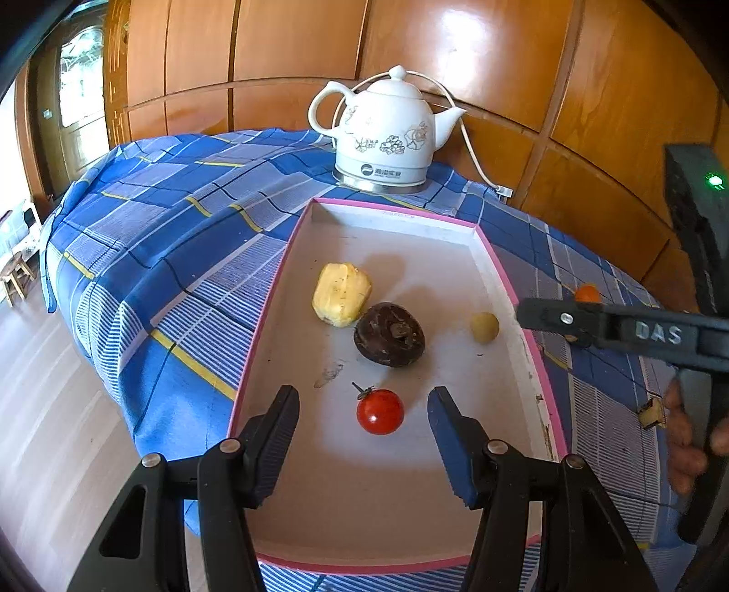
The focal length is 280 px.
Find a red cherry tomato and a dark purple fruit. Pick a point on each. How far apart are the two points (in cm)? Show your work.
Red cherry tomato: pixel (381, 412), depth ≈ 13.8 cm
Dark purple fruit: pixel (388, 336), depth ≈ 17.1 cm
Offset across the image ≈ 3.8 cm
Depth offset = 17.1 − 13.8 = 3.3 cm
Total distance = √(offset across the image² + depth offset²) = √(3.8² + 3.3²) = 5.0 cm
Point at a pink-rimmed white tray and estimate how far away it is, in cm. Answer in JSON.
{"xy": [358, 502], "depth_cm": 12.4}
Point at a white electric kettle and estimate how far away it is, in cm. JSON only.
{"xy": [388, 134], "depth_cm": 31.4}
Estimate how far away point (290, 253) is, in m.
0.216
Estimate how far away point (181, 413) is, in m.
0.144
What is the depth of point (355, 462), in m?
0.139
